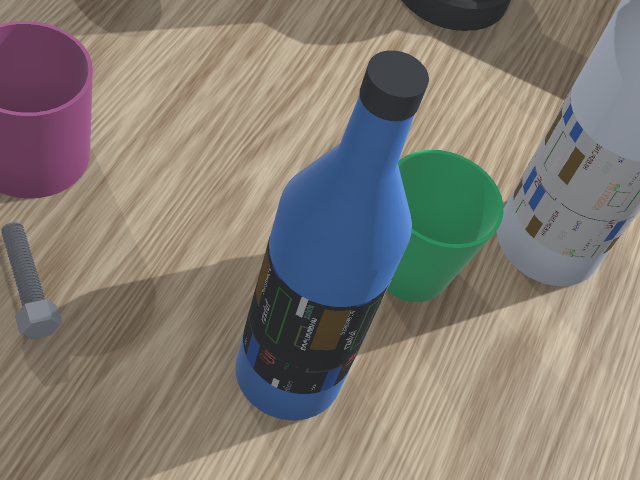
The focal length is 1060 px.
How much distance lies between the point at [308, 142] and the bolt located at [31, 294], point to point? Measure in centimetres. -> Approximately 26.5 centimetres.
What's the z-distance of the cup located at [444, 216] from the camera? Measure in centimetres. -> Approximately 80.1 centimetres.
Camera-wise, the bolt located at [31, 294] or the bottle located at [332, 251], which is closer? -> The bottle.
